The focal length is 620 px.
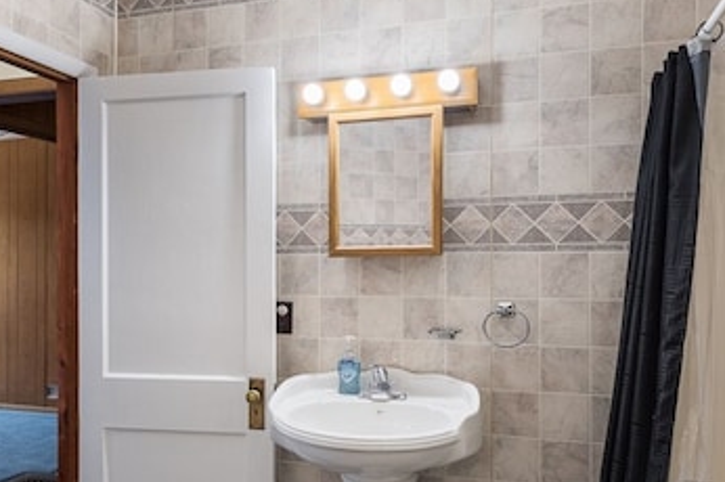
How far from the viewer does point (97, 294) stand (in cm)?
218

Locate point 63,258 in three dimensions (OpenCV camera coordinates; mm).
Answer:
(-1126, 69, 2283)

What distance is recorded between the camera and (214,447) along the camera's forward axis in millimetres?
2124

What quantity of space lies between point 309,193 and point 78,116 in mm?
906

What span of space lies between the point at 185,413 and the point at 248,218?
725mm

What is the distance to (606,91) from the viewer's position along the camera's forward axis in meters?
1.96

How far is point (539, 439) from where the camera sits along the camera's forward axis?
1973mm

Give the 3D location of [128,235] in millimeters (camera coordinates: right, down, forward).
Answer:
(-841, -17, 2190)

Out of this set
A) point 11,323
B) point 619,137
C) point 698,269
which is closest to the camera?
point 698,269

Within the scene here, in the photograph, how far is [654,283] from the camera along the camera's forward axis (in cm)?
156

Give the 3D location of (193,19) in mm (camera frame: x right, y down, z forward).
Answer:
(-644, -837, 2355)

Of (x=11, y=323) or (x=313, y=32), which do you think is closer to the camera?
(x=313, y=32)

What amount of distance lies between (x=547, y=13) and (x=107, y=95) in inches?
60.5

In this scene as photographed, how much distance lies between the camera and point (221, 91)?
2130 millimetres

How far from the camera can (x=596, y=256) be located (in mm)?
1949

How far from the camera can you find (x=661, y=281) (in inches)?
61.6

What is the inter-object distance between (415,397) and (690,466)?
0.83 m

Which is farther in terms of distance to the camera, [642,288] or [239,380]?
[239,380]

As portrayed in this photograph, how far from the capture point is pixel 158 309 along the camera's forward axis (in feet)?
7.12

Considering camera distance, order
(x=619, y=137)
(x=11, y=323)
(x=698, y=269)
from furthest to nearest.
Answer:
1. (x=11, y=323)
2. (x=619, y=137)
3. (x=698, y=269)

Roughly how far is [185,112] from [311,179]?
501mm

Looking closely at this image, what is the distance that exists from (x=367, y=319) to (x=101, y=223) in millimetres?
1018
